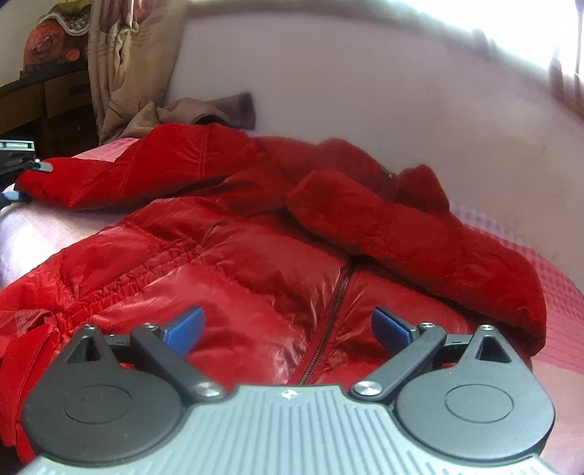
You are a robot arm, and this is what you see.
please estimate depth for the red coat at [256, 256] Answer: The red coat at [256, 256] is at a depth of 22.5 centimetres.
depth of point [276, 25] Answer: The z-distance from the camera to point [276, 25] is 48.5 centimetres.
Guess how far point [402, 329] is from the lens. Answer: In camera coordinates, point [402, 329] has a depth of 9.6 centimetres.
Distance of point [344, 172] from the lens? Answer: Point [344, 172] lies at roughly 38.1 centimetres from the camera.
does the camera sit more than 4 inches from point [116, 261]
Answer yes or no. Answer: Yes.
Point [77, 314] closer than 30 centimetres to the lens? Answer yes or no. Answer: Yes.
